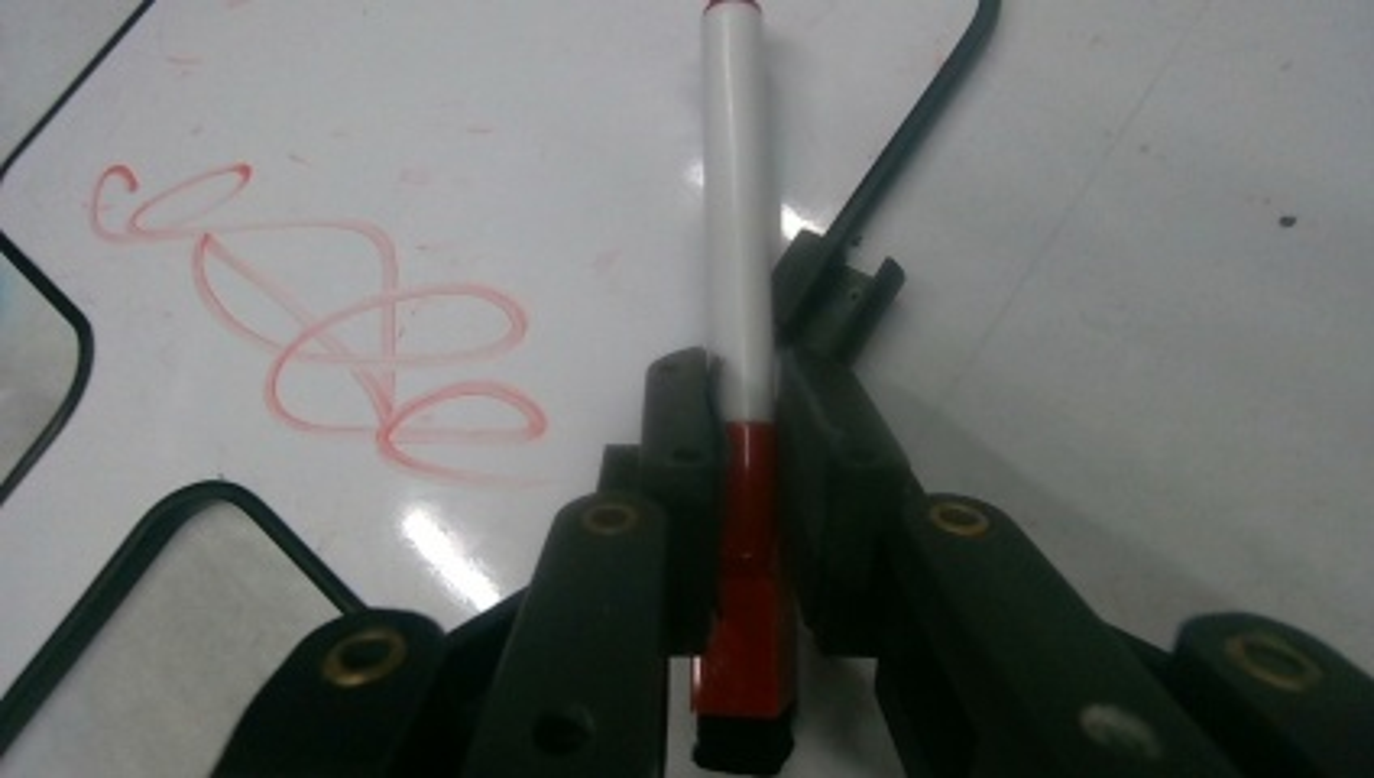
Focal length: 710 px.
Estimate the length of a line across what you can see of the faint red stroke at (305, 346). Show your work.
Physical size ≈ 4.3 cm
Edges: (273, 414), (365, 221)
Size in pixels = √((365 - 273)² + (414 - 221)²) = 214 px
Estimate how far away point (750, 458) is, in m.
0.09
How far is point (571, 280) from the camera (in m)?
0.13
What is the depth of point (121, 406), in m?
0.15
